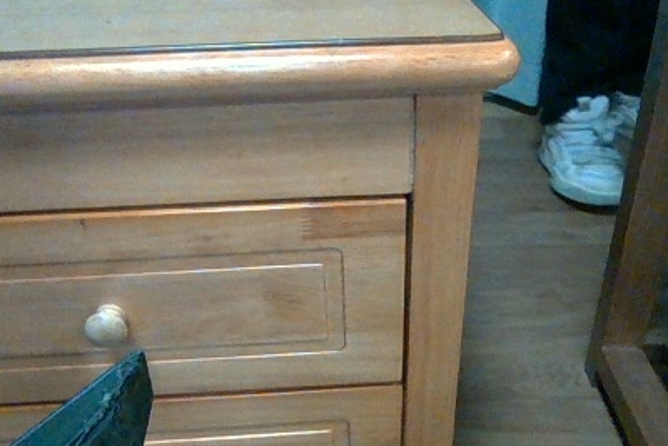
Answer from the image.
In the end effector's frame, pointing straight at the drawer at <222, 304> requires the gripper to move down.
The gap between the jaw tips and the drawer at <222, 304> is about 32.7 centimetres.
